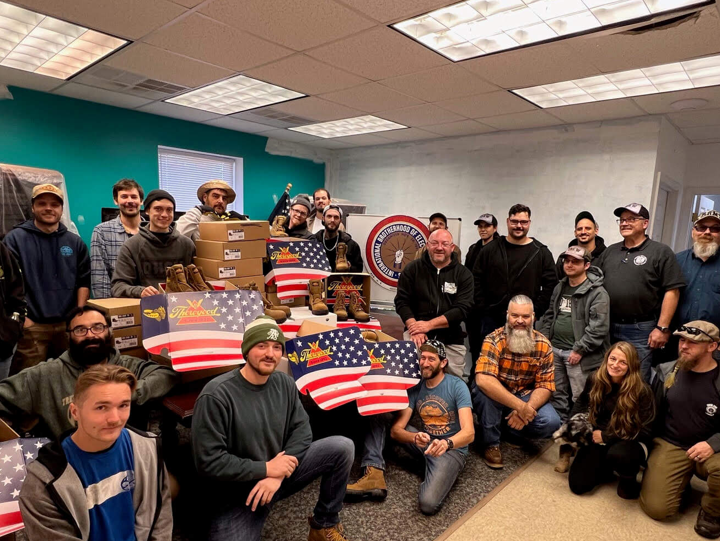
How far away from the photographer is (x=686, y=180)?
226 inches

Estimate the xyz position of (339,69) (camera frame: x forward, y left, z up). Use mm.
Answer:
(3826, 153, 1612)

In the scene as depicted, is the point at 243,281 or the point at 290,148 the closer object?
the point at 243,281

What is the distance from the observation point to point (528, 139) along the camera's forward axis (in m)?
5.71

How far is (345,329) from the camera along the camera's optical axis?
2797 millimetres

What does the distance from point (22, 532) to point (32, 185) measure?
317 cm

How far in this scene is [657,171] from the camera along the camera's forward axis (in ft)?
15.5

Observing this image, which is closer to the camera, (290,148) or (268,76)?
(268,76)

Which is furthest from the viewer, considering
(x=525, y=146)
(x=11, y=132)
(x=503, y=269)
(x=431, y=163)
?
(x=431, y=163)

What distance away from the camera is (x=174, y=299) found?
8.10ft

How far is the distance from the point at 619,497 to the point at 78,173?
604cm

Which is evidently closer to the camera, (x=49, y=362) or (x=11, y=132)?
(x=49, y=362)

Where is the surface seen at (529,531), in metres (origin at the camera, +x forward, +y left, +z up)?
(2.32, -0.91, -1.40)

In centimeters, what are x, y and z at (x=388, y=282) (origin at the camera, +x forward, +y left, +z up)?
(494, -33, -15)

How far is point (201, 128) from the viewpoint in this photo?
647cm

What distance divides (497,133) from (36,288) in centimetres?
521

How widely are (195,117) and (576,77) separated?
4508mm

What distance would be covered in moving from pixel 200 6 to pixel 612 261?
10.6ft

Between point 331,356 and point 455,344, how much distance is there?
1.35m

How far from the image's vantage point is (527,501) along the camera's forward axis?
260cm

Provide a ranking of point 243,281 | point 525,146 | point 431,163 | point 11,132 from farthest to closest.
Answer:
point 431,163 > point 525,146 > point 11,132 > point 243,281

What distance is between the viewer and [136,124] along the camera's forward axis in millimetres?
5876

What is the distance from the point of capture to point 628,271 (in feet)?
10.5
